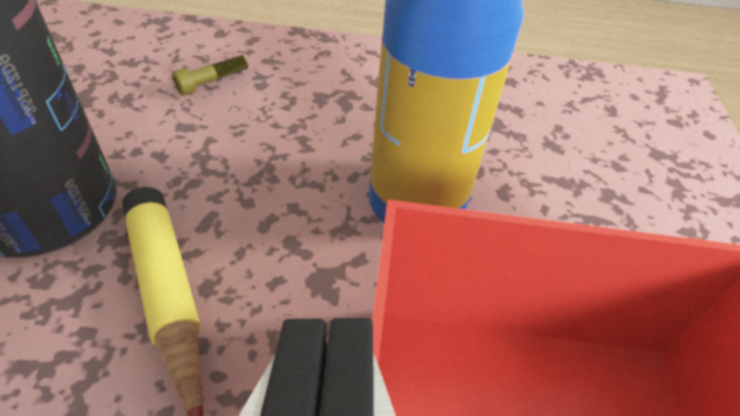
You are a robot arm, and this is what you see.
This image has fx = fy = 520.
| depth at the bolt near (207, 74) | 32 cm |
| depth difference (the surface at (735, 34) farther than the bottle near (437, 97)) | 163 cm |
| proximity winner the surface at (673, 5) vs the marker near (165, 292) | the marker near (165, 292) |
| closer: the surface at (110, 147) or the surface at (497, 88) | the surface at (497, 88) |
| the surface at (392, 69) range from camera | 20 cm |
